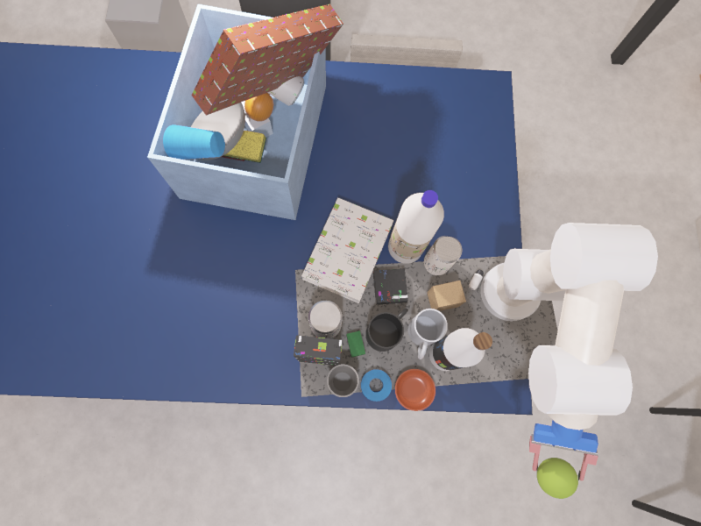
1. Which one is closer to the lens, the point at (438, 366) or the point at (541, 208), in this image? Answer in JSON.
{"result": "point at (438, 366)"}
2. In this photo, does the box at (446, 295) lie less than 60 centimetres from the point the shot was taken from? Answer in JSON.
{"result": false}
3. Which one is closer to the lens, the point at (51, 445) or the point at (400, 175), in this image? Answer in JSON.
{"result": "point at (400, 175)"}
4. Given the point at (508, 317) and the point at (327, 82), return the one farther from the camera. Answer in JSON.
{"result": "point at (327, 82)"}
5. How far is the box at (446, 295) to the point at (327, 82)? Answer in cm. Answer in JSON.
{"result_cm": 67.7}
